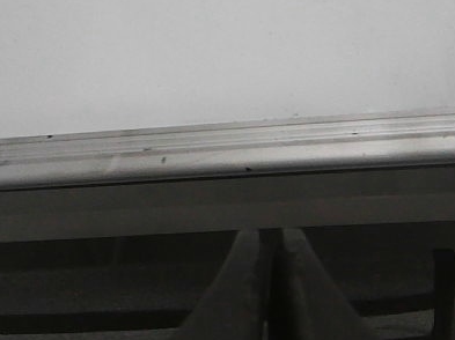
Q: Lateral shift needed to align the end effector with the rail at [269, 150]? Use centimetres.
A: Right: 0.2 centimeters
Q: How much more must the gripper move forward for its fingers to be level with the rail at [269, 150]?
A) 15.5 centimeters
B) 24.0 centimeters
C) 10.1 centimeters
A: C) 10.1 centimeters
